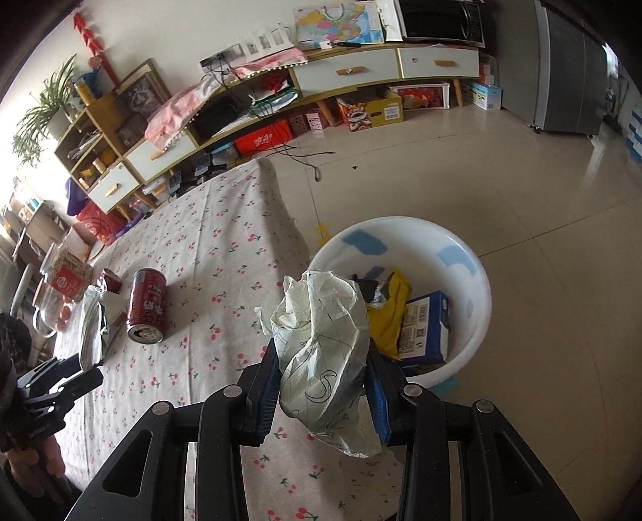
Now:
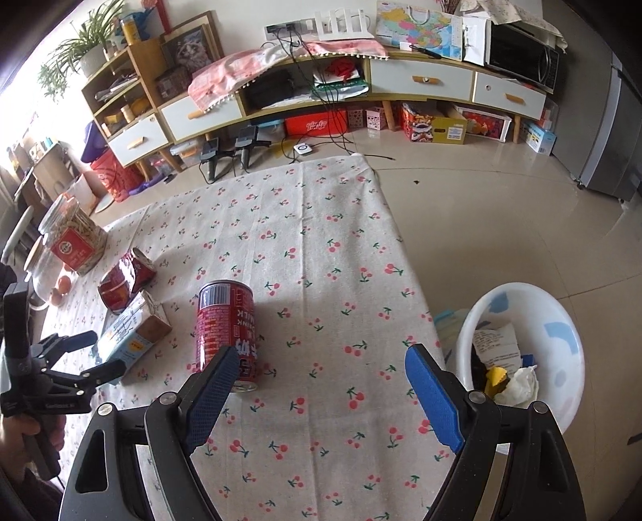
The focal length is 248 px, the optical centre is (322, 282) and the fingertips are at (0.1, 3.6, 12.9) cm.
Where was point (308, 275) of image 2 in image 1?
[198, 256]
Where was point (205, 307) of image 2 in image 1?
[133, 288]
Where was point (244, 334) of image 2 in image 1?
[151, 297]
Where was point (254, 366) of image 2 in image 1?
[157, 317]
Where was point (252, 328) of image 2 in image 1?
[159, 295]
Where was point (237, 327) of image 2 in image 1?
[146, 294]
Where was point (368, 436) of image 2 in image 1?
[221, 360]
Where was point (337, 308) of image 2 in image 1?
[211, 273]
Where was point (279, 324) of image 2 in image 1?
[180, 293]
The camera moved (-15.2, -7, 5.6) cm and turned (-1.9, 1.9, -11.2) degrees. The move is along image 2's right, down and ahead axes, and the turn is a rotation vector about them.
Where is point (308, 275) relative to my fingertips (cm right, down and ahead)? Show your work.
In image 1: (198, 256)
Lens distortion: too large to triangulate
Depth by eye ~ 24.0 cm
Right of the camera = (x - centre x) * depth / focal length = (308 - 322) * 24.0 / 248 = -1.4 cm
Down from the camera = (y - centre y) * depth / focal length = (275 - 282) * 24.0 / 248 = -0.7 cm
Offset = (right, down, depth) - fingertips = (-1.4, -0.7, 24.0) - (0.1, 3.6, 12.9) = (-1.5, -4.3, 11.1) cm
Is that point where the fingertips would close? no
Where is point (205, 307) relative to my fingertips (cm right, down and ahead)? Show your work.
In image 1: (133, 288)
Lens distortion: too large to triangulate
Depth by eye ~ 18.1 cm
Right of the camera ~ -9.3 cm
Down from the camera ~ 2.0 cm
Offset = (right, down, depth) - fingertips = (-9.3, 2.0, 18.1) - (0.1, 3.6, 12.9) = (-9.4, -1.6, 5.2) cm
Is that point where the fingertips would close? no
